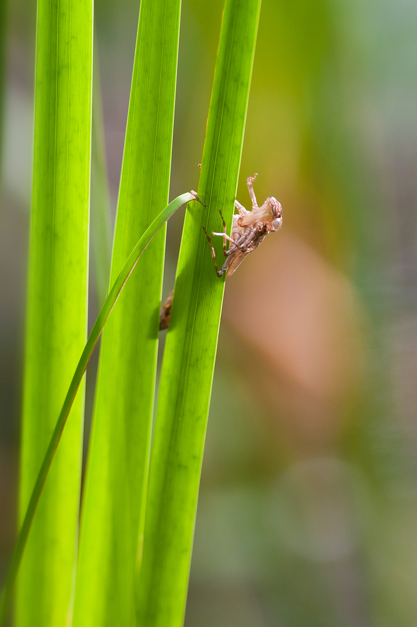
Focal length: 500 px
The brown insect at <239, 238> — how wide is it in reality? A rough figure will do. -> 1 centimetre.
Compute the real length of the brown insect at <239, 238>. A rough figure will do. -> 4 centimetres.
